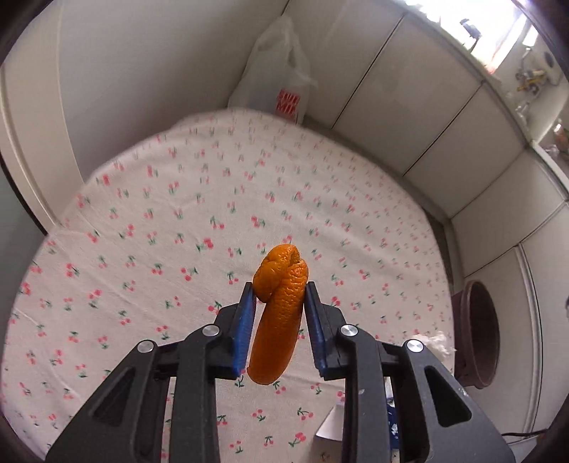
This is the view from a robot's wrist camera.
### Pick the nearer of the cherry-print tablecloth at (178, 221) and the orange peel at (279, 313).
the orange peel

### Pick the nearer of point (310, 396) and point (326, 236).
point (310, 396)

### Pick the nearer of point (118, 144) and point (344, 315).
point (344, 315)

### Pick the nearer of point (230, 171) and point (313, 141).
point (230, 171)

